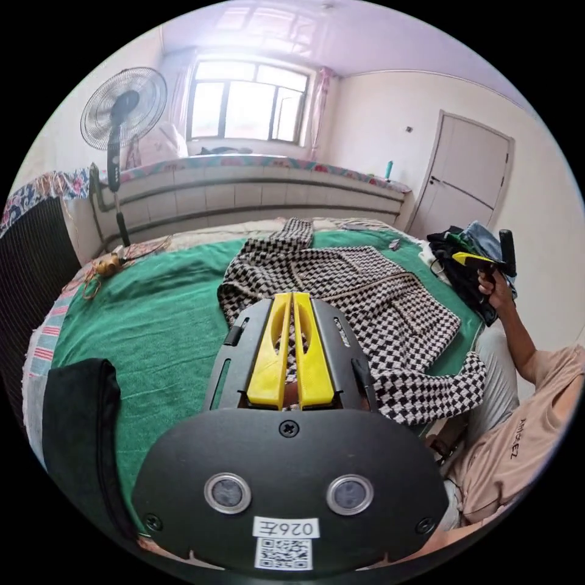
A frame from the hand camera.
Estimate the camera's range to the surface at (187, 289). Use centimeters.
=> 40 centimetres
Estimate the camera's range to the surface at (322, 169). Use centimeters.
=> 130 centimetres
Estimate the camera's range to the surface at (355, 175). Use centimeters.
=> 148 centimetres
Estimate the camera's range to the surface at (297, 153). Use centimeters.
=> 260 centimetres
